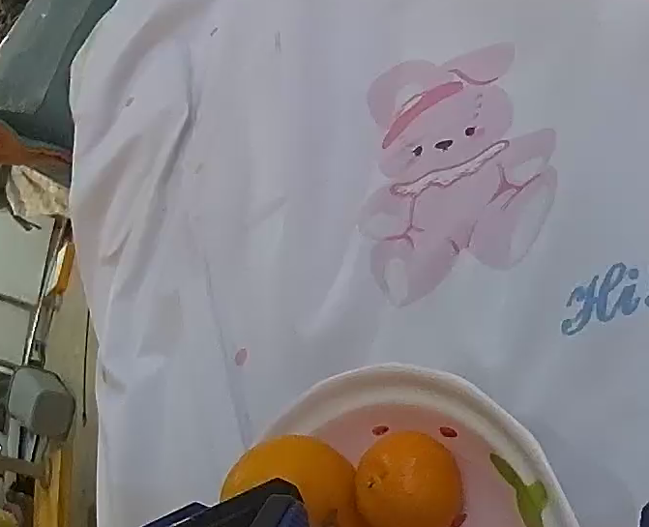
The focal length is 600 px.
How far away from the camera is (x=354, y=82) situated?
360 mm

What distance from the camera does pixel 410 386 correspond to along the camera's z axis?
23.2 centimetres

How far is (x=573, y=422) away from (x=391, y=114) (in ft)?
0.668

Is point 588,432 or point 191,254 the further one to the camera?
point 191,254

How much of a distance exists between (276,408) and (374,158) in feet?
0.463

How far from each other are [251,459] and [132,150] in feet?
1.157

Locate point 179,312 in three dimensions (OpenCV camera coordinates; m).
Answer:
(-0.095, 0.029, 0.381)

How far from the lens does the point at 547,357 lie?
20.4 cm

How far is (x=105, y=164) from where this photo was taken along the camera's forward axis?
498 millimetres

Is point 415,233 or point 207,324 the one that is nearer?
point 415,233

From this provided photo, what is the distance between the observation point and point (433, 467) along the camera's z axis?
0.679 feet

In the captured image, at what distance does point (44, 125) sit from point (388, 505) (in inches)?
18.62

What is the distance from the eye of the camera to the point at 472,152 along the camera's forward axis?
0.272 meters

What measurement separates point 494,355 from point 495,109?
0.401 ft

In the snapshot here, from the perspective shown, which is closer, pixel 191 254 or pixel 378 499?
pixel 378 499

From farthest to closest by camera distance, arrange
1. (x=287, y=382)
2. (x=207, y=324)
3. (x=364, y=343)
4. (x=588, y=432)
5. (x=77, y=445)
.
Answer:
(x=77, y=445) > (x=207, y=324) > (x=287, y=382) > (x=364, y=343) > (x=588, y=432)

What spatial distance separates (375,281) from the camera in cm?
28.5

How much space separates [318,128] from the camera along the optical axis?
0.359 m

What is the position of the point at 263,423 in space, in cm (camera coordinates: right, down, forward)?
(-3.3, 8.1, 30.0)

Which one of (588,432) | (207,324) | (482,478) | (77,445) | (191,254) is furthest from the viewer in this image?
(77,445)

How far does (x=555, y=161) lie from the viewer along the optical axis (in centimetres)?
23.4

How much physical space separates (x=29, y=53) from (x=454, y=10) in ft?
1.369

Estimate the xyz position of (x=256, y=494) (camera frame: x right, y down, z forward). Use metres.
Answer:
(-0.025, 0.075, 0.188)
